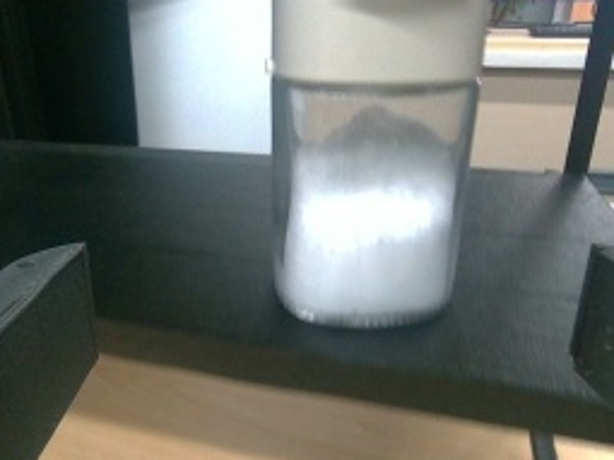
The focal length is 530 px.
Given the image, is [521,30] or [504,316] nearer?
[504,316]

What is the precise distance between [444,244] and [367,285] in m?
0.029

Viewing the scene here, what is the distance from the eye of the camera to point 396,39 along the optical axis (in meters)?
0.147

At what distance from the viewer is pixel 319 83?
0.495ft

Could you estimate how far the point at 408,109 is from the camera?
0.500 feet

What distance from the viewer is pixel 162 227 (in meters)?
0.240

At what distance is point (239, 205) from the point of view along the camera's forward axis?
0.270 metres

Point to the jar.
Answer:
[374,167]

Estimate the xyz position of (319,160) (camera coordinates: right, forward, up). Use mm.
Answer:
(3, 157, 21)

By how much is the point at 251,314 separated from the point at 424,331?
5.5 cm

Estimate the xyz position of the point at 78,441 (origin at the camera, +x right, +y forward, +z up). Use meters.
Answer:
(-0.125, 0.279, -0.115)

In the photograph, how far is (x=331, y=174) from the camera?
0.158m

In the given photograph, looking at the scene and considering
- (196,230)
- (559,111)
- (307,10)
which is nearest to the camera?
(307,10)

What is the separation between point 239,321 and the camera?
0.167m

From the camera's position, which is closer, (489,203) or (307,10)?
(307,10)

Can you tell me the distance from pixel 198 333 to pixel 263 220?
0.329 feet

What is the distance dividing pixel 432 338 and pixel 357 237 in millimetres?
38

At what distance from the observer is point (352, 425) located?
0.982 ft
